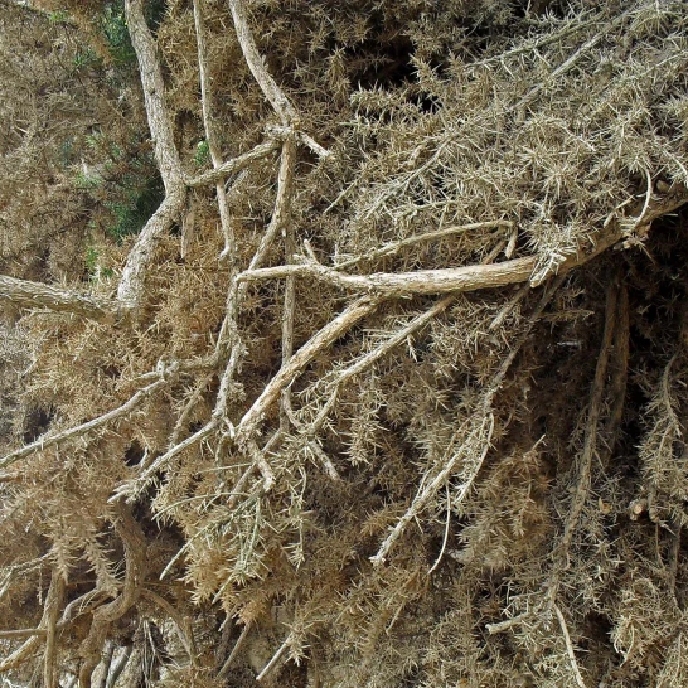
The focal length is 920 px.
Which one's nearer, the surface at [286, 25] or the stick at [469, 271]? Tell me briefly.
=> I'd say the stick at [469, 271].
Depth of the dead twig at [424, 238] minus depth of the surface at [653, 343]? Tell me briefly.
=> I'd say -0.26 meters.
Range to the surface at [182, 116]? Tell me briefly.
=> Approximately 1.49 meters.
